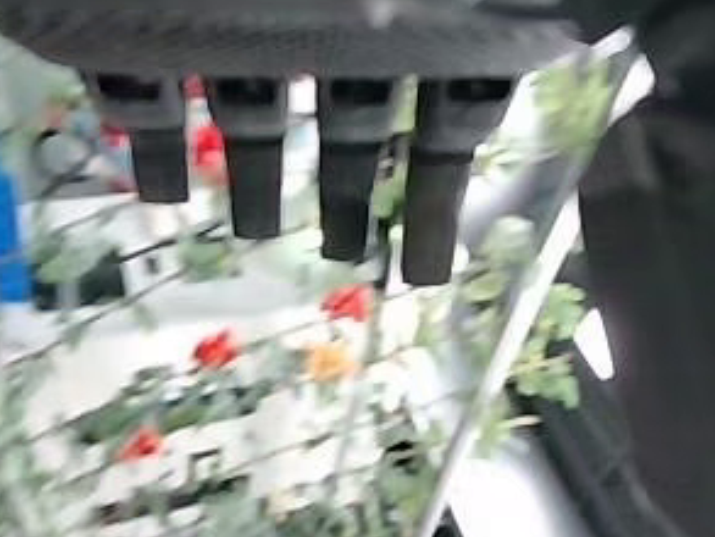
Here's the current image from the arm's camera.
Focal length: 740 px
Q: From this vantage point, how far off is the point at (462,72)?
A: roughly 8.3 centimeters
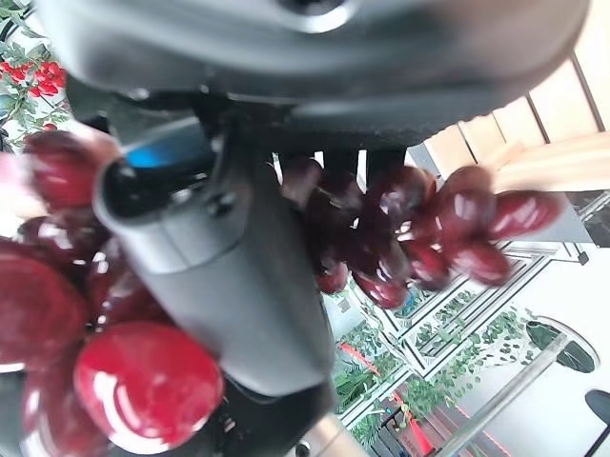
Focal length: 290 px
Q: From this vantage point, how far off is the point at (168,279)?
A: roughly 6.6 centimeters
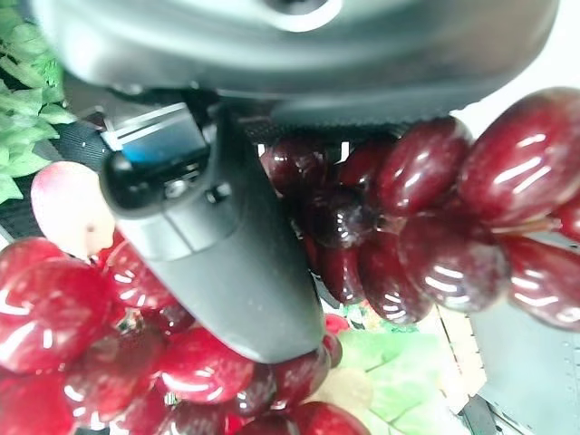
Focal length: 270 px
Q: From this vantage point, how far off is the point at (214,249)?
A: roughly 6.0 centimeters
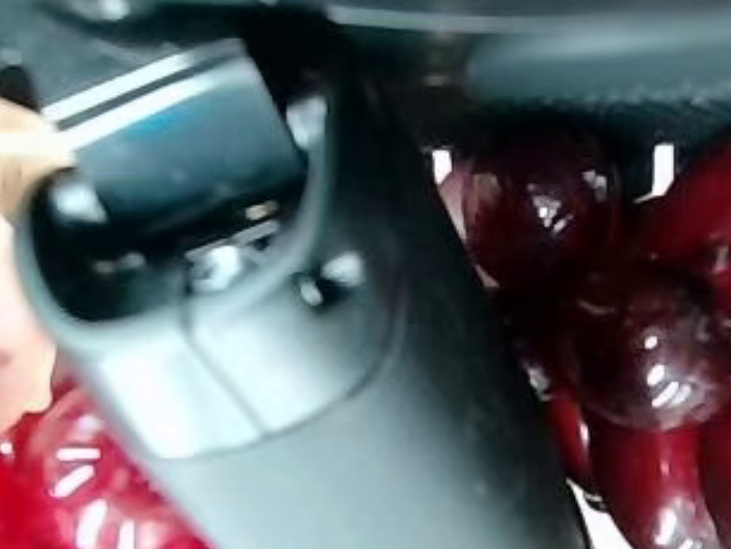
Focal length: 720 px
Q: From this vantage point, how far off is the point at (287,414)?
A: roughly 6.2 centimeters
